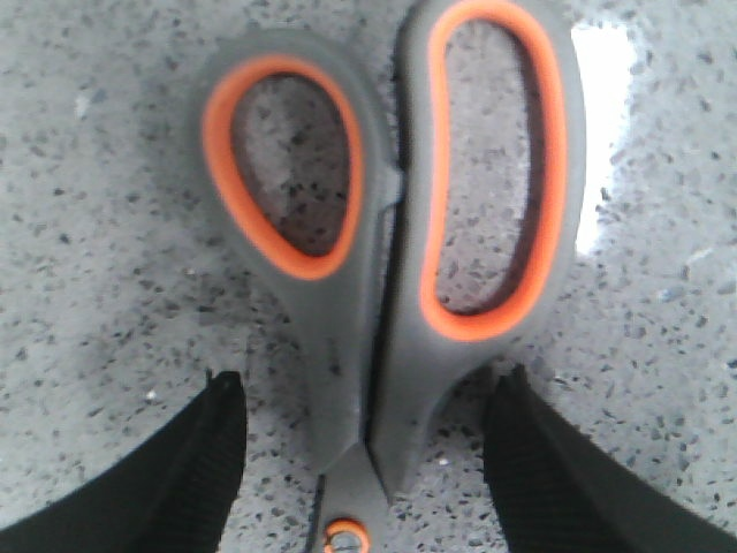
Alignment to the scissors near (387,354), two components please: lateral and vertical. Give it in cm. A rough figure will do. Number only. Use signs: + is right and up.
[0, 1]

